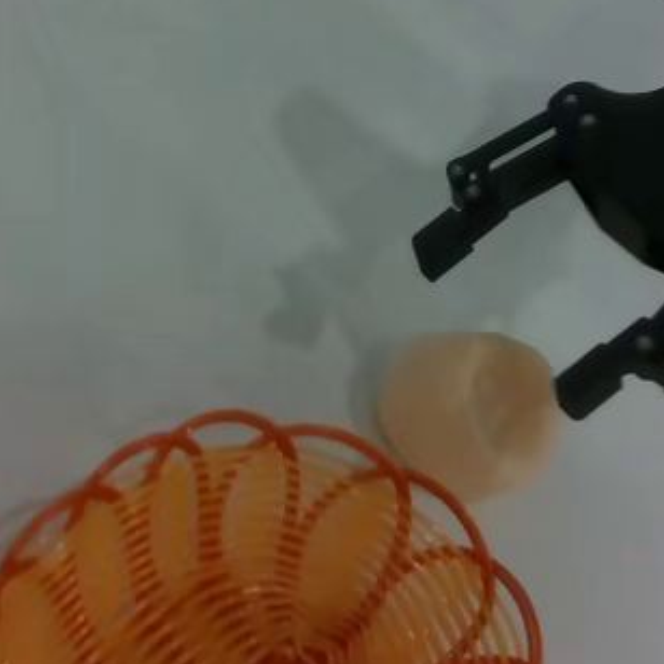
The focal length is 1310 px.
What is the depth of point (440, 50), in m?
0.662
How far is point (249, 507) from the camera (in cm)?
36.3
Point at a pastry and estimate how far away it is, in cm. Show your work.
Pixel: (471, 402)
Endpoints: (392, 371), (550, 450)
Span in the image = sqrt((550 - 392)^2 + (450 - 371)^2) = 177 px
Real span: about 5.9 cm
Depth = focal length * real span / span in the image = 1310 * 5.9 / 177 = 43.7 cm
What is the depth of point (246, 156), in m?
0.528
